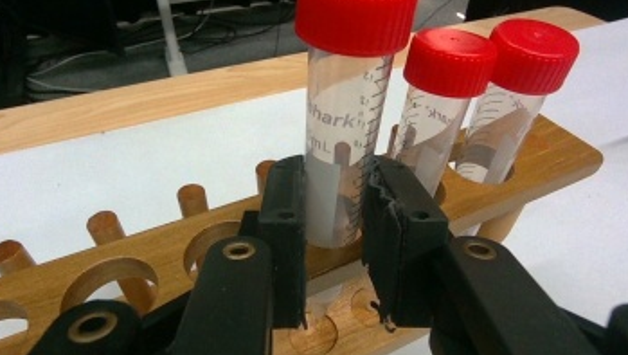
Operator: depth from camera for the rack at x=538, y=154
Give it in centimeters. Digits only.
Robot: 14.2
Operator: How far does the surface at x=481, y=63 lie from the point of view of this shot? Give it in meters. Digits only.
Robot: 0.093
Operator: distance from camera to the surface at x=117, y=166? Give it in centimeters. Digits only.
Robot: 25.1
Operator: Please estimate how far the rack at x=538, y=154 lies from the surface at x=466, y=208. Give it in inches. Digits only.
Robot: 1.7
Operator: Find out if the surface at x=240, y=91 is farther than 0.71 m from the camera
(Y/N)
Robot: N
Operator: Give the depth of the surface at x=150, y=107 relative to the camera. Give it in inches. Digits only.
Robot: 13.2
